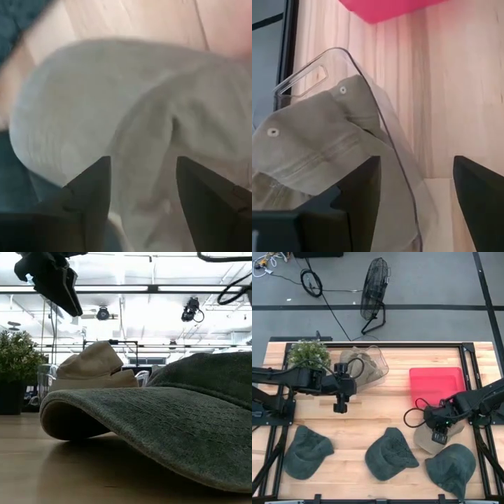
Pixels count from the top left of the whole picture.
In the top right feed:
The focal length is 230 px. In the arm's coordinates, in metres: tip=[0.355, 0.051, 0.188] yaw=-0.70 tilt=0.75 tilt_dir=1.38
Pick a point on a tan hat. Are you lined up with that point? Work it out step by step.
Tan hat: at (312, 146)
Where the gripper would land if it went straight down: (471, 184)
Gap right in the image ≈ -0.113 m
Gap up in the image ≈ 0.028 m
Image right, in the arm's axes = (cos(yaw), sin(yaw)) = (cos(-0.70), sin(-0.70)) = (0.765, -0.644)
Image up, in the arm's axes = (-sin(yaw), cos(yaw)) = (0.644, 0.765)
Move = gap right · image right + gap up · image up = -0.113 · (0.765, -0.644) + 0.028 · (0.644, 0.765) = (-0.068, 0.094) m
Goal = tip + move = (0.355, 0.051) + (-0.068, 0.094) = (0.287, 0.145) m
Distance to move = √((-0.068)² + 0.094²) = 0.116 m
Lined up (within 0.02 m)? 0.116 ≥ 0.02, so no
